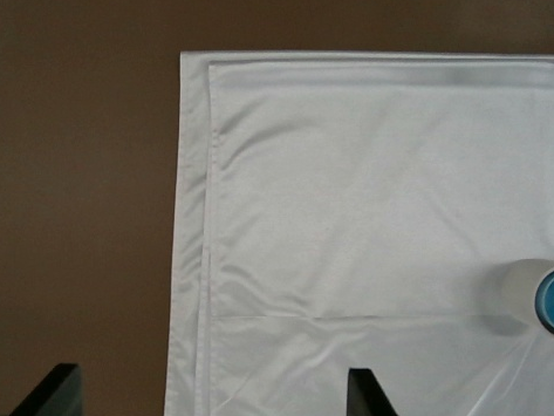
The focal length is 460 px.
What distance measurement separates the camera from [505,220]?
62.9 cm

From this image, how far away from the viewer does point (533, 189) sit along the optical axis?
629 mm

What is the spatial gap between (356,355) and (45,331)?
1.467ft

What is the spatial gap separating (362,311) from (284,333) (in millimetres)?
112

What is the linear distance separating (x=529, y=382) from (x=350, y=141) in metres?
0.403

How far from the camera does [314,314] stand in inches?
24.77

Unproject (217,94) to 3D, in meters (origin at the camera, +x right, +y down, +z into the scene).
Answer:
(-0.084, -0.159, 0.635)

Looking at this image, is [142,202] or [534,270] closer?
[534,270]

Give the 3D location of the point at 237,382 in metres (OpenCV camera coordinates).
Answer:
(-0.056, 0.245, 0.628)

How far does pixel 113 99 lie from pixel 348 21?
34.8cm

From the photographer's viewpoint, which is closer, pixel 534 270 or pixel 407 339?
pixel 534 270

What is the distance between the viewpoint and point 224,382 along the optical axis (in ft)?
2.061

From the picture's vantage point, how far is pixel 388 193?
0.631m

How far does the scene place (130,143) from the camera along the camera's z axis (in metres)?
0.638

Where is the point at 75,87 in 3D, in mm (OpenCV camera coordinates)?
(-293, -175, 641)

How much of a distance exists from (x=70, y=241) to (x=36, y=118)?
0.615ft

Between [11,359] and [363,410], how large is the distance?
0.672m

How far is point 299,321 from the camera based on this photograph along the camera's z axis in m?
0.629

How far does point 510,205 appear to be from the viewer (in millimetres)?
629

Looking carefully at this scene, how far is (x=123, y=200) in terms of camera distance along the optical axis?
63.6cm
